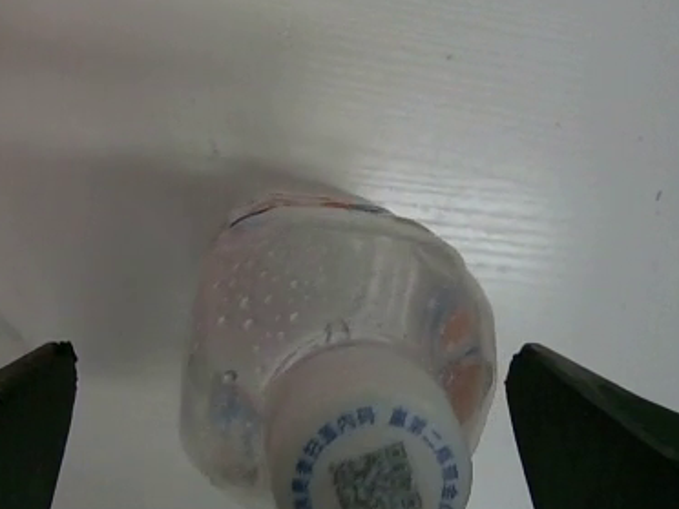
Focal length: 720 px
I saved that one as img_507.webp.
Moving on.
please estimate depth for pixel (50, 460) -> 130 mm
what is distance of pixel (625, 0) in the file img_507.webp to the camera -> 293 mm
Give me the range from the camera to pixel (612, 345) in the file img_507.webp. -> 312 mm
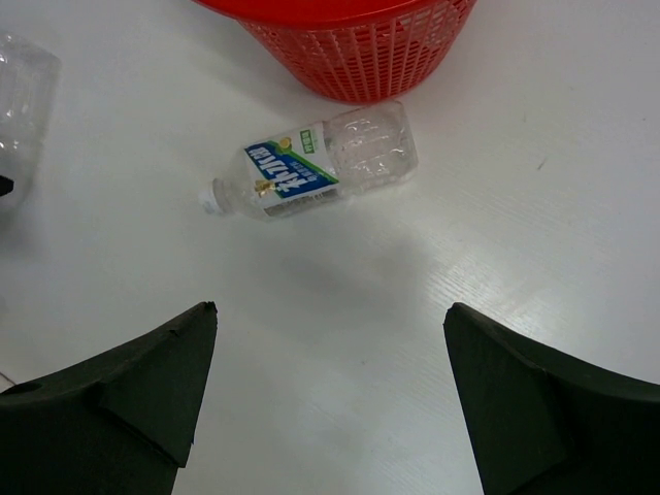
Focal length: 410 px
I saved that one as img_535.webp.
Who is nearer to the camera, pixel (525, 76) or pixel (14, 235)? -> pixel (525, 76)
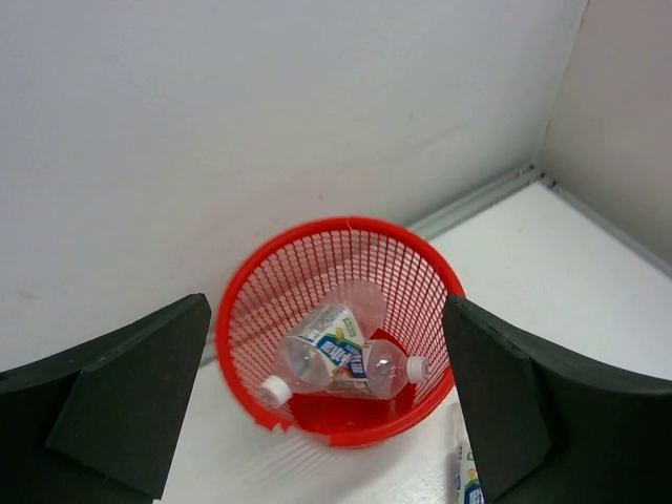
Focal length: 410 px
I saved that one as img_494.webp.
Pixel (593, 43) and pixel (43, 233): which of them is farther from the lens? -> pixel (593, 43)
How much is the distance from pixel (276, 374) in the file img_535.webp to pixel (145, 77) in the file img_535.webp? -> 337 mm
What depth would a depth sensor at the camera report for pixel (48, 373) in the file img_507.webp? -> 129 mm
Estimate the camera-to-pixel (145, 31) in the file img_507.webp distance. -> 273 mm
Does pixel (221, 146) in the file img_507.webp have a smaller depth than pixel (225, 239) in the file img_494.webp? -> yep
